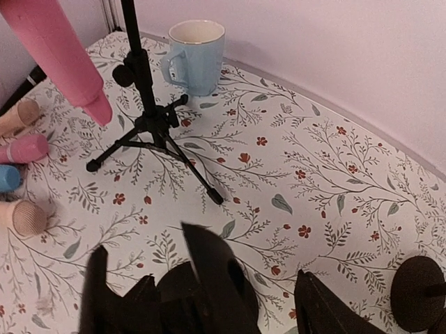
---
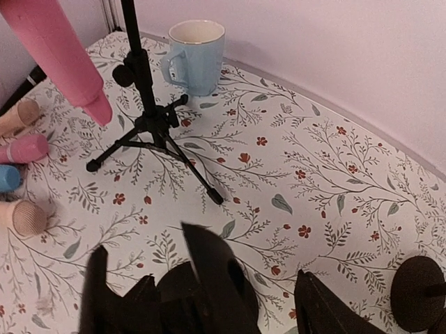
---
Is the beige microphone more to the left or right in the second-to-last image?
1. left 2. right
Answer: 1
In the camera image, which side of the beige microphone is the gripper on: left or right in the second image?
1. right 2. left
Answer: 1
